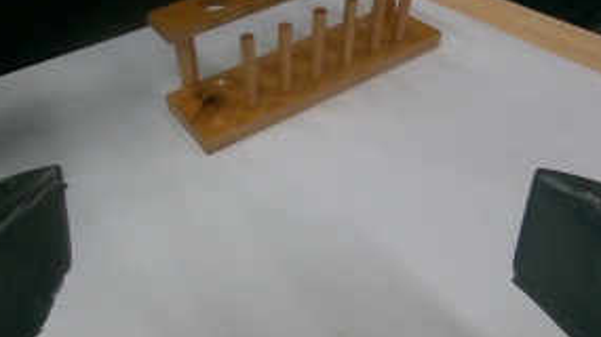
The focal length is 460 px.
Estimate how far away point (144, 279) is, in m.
0.259
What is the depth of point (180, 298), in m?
0.250
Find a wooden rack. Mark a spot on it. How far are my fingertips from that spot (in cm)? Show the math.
Where the fingertips would meet: pixel (280, 184), depth ≈ 11.2 cm
Wooden rack: pixel (226, 104), depth ≈ 34.8 cm
Forward = object depth - fingertip depth = 34.8 - 11.2 = 23.6 cm
Right of the fingertips ≈ -2.2 cm
Down from the fingertips ≈ -4.7 cm
Straight-line distance = √(forward² + right² + down²) = √(23.6² + (-2.2)² + (-4.7)²) = 24.2 cm
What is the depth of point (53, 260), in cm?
8.3
